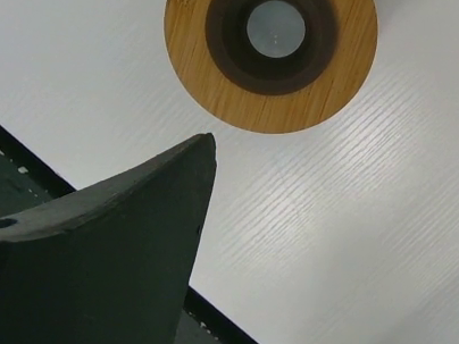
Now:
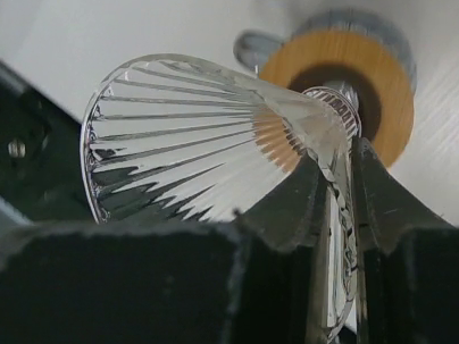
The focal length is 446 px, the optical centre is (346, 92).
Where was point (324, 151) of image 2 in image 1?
moved
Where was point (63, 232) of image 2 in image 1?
on the gripper
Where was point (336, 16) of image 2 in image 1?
out of view
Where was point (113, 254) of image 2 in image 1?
on the gripper
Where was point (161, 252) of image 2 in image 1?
on the gripper
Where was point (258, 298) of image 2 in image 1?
on the gripper
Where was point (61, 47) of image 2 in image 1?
out of view
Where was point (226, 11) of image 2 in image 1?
out of view
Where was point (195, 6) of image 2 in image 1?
out of view
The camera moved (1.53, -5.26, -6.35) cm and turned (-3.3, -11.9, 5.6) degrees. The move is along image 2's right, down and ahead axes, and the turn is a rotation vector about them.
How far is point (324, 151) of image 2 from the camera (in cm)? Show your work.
Same point in image 1: it moved, so can't triangulate
Depth by eye: about 12.0 cm
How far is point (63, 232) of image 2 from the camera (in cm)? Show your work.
Same point in image 1: it moves with the camera, so can't triangulate
Depth by eye: about 3.4 cm
